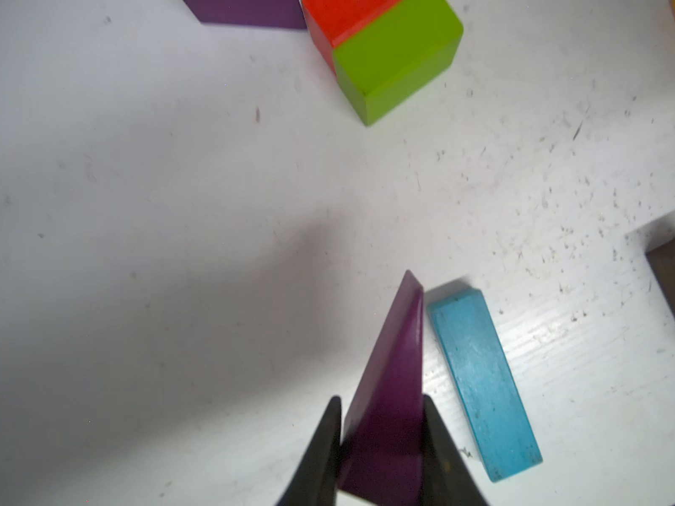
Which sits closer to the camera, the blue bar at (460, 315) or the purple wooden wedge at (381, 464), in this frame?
purple wooden wedge
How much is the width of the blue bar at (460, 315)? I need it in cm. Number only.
2.9
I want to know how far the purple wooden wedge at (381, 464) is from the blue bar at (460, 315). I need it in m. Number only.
0.086
